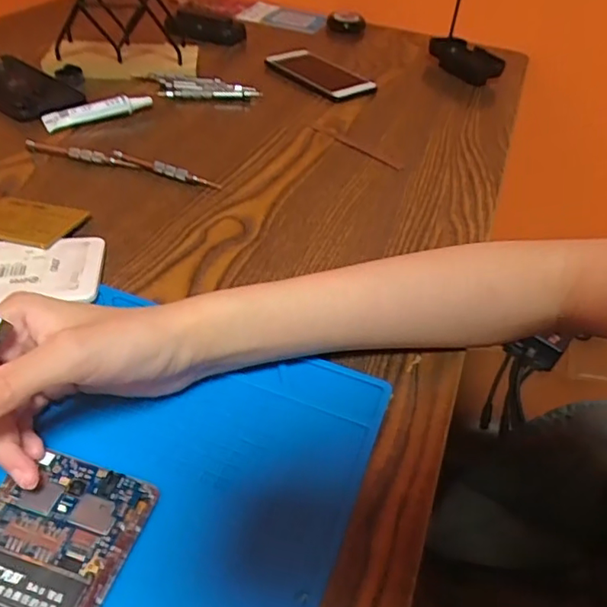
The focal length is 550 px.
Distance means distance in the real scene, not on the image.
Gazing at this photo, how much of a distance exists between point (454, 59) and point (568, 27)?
41.4 cm

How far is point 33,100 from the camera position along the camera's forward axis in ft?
1.835

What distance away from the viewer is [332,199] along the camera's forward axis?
472mm

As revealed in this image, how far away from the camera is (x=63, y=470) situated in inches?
10.27

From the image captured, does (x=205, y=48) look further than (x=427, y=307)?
Yes

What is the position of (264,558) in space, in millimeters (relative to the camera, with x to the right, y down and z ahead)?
(-17, 113, 244)

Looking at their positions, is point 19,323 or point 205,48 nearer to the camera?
point 19,323

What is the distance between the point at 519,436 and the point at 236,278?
0.407 m

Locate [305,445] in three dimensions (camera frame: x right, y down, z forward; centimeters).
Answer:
(0.1, 7.5, 29.1)

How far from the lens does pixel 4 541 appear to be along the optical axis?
23.6 centimetres

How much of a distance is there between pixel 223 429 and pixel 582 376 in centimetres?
64.2

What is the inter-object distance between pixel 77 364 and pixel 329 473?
133 mm

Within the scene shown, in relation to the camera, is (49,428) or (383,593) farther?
(49,428)

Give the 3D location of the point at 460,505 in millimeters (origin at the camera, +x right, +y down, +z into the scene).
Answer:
(175, 225, 610)

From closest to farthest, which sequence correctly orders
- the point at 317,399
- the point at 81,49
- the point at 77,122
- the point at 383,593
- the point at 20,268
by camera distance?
the point at 383,593 < the point at 317,399 < the point at 20,268 < the point at 77,122 < the point at 81,49

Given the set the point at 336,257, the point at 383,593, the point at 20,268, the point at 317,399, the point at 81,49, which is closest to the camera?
the point at 383,593

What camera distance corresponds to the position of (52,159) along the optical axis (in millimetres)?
488

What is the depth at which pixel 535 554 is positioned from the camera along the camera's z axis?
0.563 m

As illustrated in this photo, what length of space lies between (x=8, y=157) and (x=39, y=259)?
17.3 cm

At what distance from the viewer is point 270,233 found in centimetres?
43.2

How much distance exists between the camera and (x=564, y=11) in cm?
30.1

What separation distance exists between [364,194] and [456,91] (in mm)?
315

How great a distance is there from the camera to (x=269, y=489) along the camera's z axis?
0.270 metres
